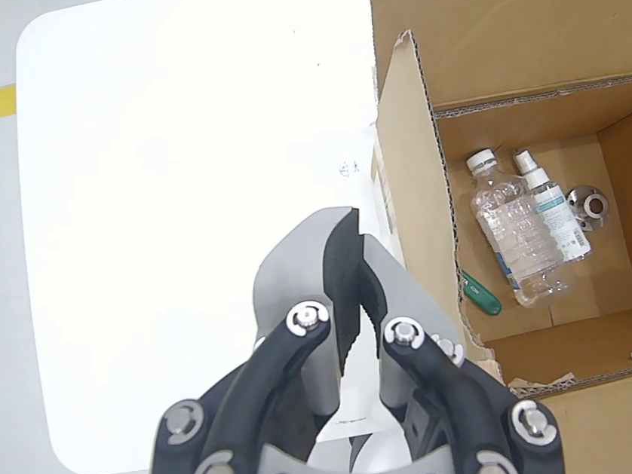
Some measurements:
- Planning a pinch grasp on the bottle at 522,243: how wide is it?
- around 0.057 m
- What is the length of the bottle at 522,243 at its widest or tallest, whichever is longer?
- around 0.175 m
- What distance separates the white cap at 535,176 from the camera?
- around 0.410 m
